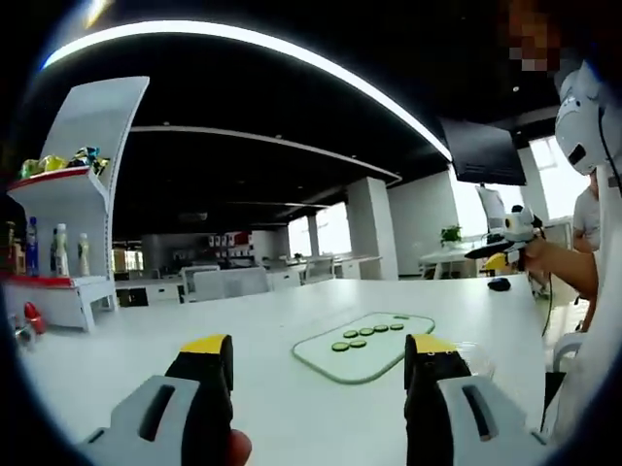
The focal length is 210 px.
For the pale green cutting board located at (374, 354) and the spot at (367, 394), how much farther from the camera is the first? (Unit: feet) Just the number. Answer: 0.3
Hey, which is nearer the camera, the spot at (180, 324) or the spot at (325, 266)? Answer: spot at (180, 324)
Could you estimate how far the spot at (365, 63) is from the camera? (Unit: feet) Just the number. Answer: 5.3
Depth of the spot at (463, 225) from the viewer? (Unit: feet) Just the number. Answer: 12.7
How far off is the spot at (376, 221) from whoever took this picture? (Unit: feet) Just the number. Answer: 14.7
